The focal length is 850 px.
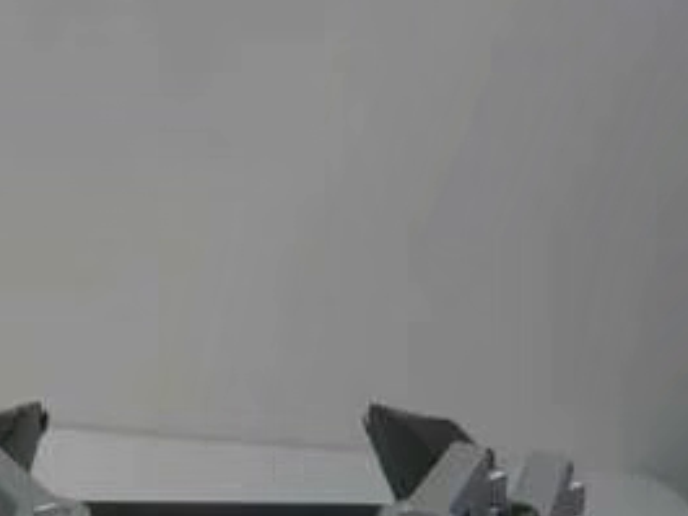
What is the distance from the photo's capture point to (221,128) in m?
0.546

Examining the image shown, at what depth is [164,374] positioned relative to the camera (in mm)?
582

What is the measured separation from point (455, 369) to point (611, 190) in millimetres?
149

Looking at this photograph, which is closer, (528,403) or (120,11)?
(120,11)

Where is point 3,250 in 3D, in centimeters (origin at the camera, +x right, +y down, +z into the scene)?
(-23.4, -0.5, 55.6)

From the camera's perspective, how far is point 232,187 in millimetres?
555

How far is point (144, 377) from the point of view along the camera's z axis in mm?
582

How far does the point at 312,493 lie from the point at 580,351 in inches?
7.79

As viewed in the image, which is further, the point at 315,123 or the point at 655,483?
the point at 655,483

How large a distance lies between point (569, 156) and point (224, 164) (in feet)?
0.705

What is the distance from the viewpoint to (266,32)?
0.534m

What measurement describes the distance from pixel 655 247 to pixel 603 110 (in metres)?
0.093

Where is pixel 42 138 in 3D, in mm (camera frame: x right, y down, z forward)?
(-201, -80, 540)

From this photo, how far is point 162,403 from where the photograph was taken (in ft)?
1.925

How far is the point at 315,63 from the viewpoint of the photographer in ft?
1.773

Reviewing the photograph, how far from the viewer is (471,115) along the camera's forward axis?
55.4 centimetres

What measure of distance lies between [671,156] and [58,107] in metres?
0.386

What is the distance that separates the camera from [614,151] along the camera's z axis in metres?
0.564

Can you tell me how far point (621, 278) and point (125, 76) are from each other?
0.341 metres

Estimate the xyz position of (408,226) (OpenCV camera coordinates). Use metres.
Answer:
(0.038, -0.021, 0.568)

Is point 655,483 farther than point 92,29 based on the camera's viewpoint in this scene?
Yes
